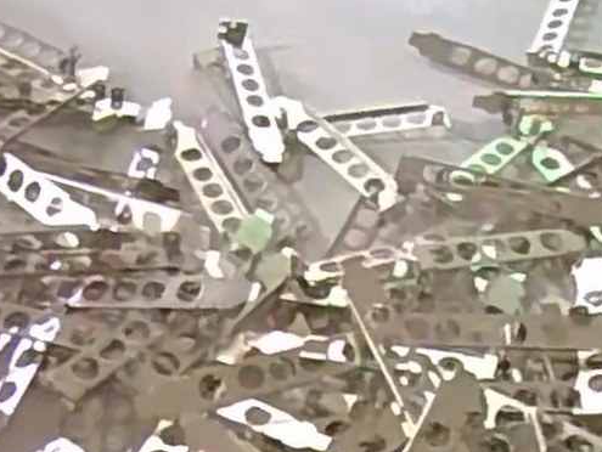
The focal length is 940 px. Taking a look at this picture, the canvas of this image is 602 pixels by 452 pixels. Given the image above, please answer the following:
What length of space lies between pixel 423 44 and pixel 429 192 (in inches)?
6.06

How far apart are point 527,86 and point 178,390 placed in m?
0.329

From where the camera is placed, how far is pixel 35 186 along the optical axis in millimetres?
508

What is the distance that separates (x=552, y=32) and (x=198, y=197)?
0.956 ft

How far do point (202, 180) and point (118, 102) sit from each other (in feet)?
0.278

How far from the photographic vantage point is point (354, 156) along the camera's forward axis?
563 mm

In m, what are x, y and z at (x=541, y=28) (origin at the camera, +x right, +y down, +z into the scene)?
(0.170, -0.139, 0.677)

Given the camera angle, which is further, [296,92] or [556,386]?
[296,92]

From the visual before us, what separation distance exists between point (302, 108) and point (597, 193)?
0.184 meters

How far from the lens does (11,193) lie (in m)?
0.512

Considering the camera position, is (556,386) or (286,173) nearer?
(556,386)

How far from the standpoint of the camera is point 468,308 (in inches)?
19.32

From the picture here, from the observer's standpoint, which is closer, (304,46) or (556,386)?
(556,386)

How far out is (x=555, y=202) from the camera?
0.539m

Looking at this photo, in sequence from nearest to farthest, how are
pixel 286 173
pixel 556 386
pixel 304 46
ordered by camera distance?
pixel 556 386 < pixel 286 173 < pixel 304 46

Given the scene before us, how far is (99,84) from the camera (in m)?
0.591

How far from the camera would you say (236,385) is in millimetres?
427

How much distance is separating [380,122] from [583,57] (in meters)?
0.162

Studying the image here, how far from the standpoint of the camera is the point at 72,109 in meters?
0.581

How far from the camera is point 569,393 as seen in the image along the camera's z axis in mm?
421

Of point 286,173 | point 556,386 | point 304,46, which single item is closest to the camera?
point 556,386

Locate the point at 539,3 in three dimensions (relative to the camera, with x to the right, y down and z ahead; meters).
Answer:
(0.174, -0.163, 0.704)

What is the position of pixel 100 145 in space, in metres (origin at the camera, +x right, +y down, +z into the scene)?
(-0.119, -0.048, 0.562)
